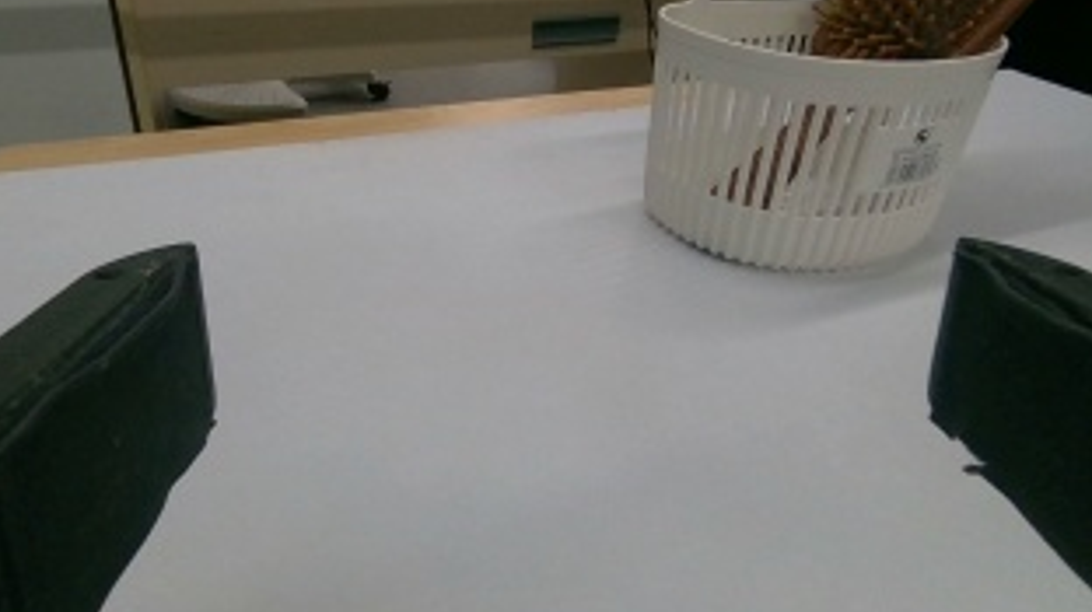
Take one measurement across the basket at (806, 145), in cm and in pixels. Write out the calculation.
Real size ~ 14.3 cm
Edge pixels: (662, 29), (962, 155)
Size in pixels = sqrt((962 - 662)**2 + (155 - 29)**2) = 325 px
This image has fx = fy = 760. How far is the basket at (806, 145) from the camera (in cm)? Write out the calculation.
Depth = focal length * real size / size in pixels = 760 * 14.3 / 325 = 33.4 cm
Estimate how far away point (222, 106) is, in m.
1.875
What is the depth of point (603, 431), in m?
0.251
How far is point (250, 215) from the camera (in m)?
0.375
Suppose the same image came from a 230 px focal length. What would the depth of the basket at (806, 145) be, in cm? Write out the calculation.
Depth = focal length * real size / size in pixels = 230 * 14.3 / 325 = 10.1 cm
